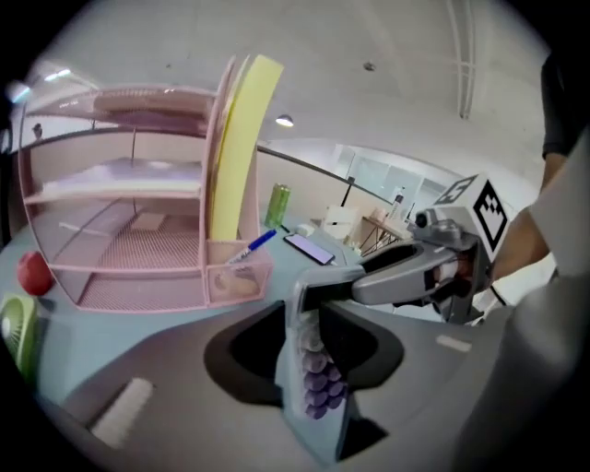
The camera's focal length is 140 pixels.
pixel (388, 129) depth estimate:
246.5 centimeters
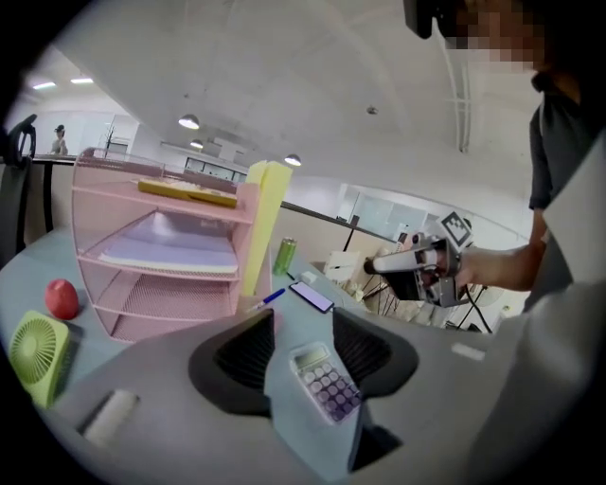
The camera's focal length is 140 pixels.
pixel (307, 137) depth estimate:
440.6 centimeters
